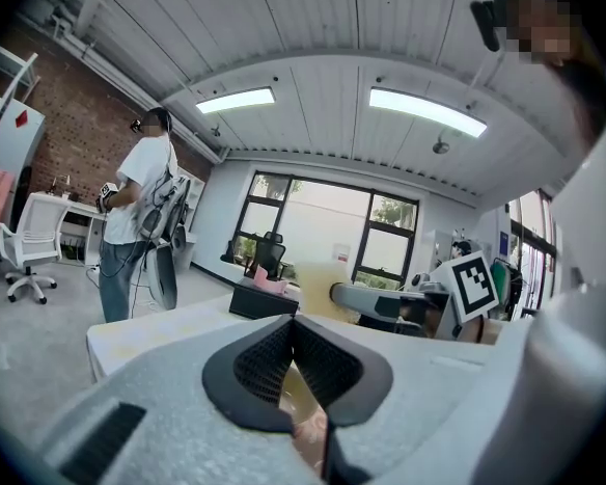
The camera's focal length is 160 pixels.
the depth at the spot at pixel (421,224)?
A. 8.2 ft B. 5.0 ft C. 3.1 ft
A. 8.2 ft
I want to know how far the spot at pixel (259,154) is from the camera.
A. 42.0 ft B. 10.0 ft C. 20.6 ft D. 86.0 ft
B. 10.0 ft
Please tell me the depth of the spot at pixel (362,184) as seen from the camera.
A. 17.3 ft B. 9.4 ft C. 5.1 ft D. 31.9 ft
B. 9.4 ft
